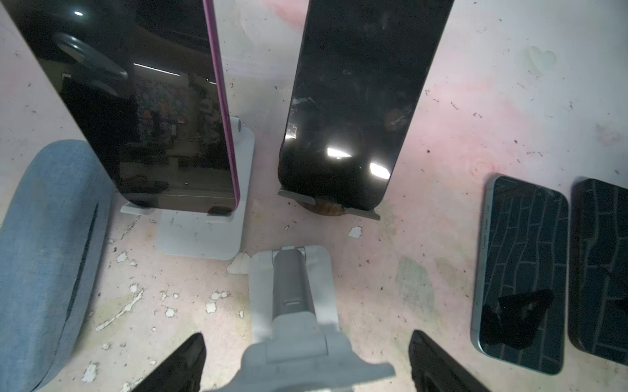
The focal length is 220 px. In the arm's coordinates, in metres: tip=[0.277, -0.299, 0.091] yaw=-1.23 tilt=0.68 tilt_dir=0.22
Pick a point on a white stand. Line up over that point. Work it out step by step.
White stand: at (195, 234)
Going straight down, the gripper lands at: (303, 341)
Offset right in the picture ~ -0.079 m
Offset up in the picture ~ 0.053 m
Picture right, in the arm's axes = (cos(yaw), sin(yaw)) = (cos(-1.23), sin(-1.23)) = (0.334, -0.942)
Picture up, in the arm's axes = (-sin(yaw), cos(yaw)) = (0.942, 0.334)
Move = offset right * picture right + offset up * picture up = -0.079 * (0.334, -0.942) + 0.053 * (0.942, 0.334) = (0.024, 0.092) m
Goal = tip + move = (0.277, -0.299) + (0.024, 0.092) = (0.301, -0.207) m
Distance to move = sqrt(0.024**2 + 0.092**2) = 0.095 m
Lined up already (within 0.02 m)? 0.095 >= 0.02, so no
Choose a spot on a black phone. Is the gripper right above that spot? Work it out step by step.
Black phone: at (369, 44)
Going straight down, the gripper lands at: (303, 341)
Offset right in the picture ~ 0.035 m
Offset up in the picture ~ 0.137 m
Picture right, in the arm's axes = (cos(yaw), sin(yaw)) = (cos(-1.23), sin(-1.23)) = (0.334, -0.942)
Picture up, in the arm's axes = (-sin(yaw), cos(yaw)) = (0.942, 0.334)
Move = offset right * picture right + offset up * picture up = 0.035 * (0.334, -0.942) + 0.137 * (0.942, 0.334) = (0.141, 0.013) m
Goal = tip + move = (0.277, -0.299) + (0.141, 0.013) = (0.418, -0.286) m
Distance to move = sqrt(0.141**2 + 0.013**2) = 0.142 m
Lined up (within 0.02 m)? 0.142 >= 0.02, so no
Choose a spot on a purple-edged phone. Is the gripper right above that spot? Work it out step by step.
Purple-edged phone: at (127, 56)
Going straight down, the gripper lands at: (303, 341)
Offset right in the picture ~ -0.068 m
Offset up in the picture ~ 0.104 m
Picture right, in the arm's axes = (cos(yaw), sin(yaw)) = (cos(-1.23), sin(-1.23)) = (0.334, -0.942)
Picture up, in the arm's axes = (-sin(yaw), cos(yaw)) = (0.942, 0.334)
Move = offset right * picture right + offset up * picture up = -0.068 * (0.334, -0.942) + 0.104 * (0.942, 0.334) = (0.075, 0.099) m
Goal = tip + move = (0.277, -0.299) + (0.075, 0.099) = (0.352, -0.200) m
Distance to move = sqrt(0.075**2 + 0.099**2) = 0.124 m
Lined up (within 0.02 m)? 0.124 >= 0.02, so no
